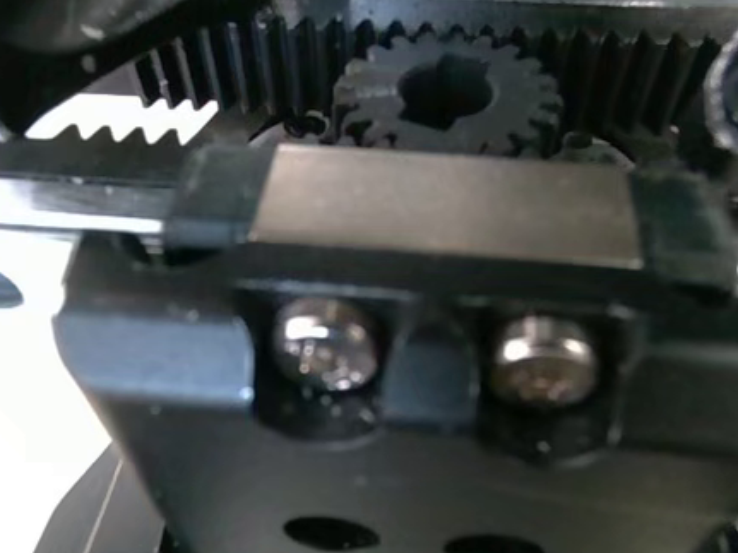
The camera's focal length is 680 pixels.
depth of pixel (726, 187)
Measure in centimeters. Format: JSON
Answer: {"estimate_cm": 6.3}
I'd like to know the distance between pixel (666, 469) and pixel (678, 35). Measure in centimeters. Format: JSON
Answer: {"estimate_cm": 4.2}
Tell me how far into the scene pixel (254, 81) sits, measured from the camera. Measure in centimeters. Format: JSON
Answer: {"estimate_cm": 7.2}
